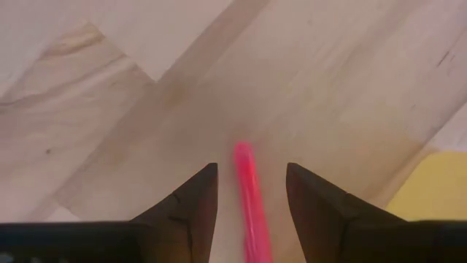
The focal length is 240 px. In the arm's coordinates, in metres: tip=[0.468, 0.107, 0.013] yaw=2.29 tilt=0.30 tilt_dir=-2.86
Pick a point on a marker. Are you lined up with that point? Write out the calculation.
Marker: at (248, 191)
Going straight down, the gripper lands at: (247, 165)
Error right in the picture ≈ 0.001 m
Error up in the picture ≈ -0.014 m
Picture right, in the arm's axes = (cos(yaw), sin(yaw)) = (cos(2.29), sin(2.29)) = (-0.659, 0.752)
Picture up, in the arm's axes = (-sin(yaw), cos(yaw)) = (-0.752, -0.659)
Move = error right × picture right + error up × picture up = 0.001 × (-0.659, 0.752) + (-0.014) × (-0.752, -0.659) = (0.010, 0.010) m
Target = tip + move = (0.468, 0.107) + (0.010, 0.010) = (0.478, 0.117) m
Distance to move = √(0.010² + 0.010²) = 0.014 m
Lined up (within 0.02 m)? 0.014 < 0.02, so yes
